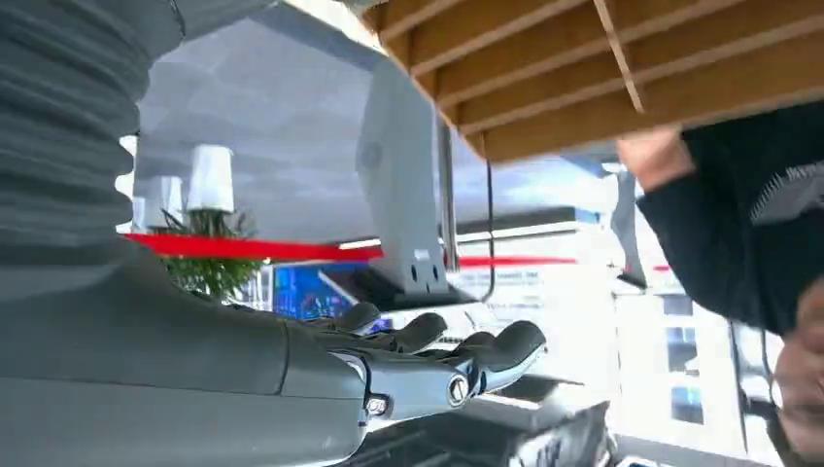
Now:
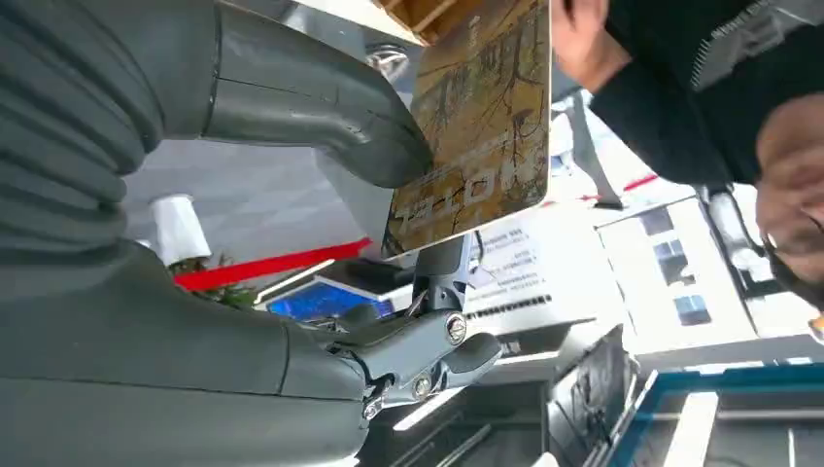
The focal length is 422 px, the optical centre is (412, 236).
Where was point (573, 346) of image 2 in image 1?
[554, 408]
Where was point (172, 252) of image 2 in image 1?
[198, 197]
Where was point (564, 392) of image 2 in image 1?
[530, 452]
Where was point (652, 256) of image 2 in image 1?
[662, 337]
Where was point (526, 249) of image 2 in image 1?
[536, 294]
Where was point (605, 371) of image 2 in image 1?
[579, 445]
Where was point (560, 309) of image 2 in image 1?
[551, 365]
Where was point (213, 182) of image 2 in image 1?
[256, 143]
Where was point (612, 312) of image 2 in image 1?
[603, 384]
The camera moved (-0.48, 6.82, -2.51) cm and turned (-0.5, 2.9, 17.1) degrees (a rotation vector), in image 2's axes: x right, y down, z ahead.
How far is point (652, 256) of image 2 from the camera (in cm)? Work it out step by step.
Match in image 1: (662, 337)
Lens distortion: small
With the camera's turn undone = (662, 337) rotated by (0.5, -2.9, -17.1) degrees = (651, 258)
Shift in y = 258 - 256 = 2 px, too small to triangulate
Estimated depth ≈ 554.6 cm
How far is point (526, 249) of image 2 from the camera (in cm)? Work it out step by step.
Match in image 1: (536, 294)
Lens distortion: small
With the camera's turn undone = (536, 294) rotated by (0.5, -2.9, -17.1) degrees = (524, 254)
Shift in y = 254 - 249 = 5 px, too small to triangulate
Estimated depth ≈ 592.1 cm
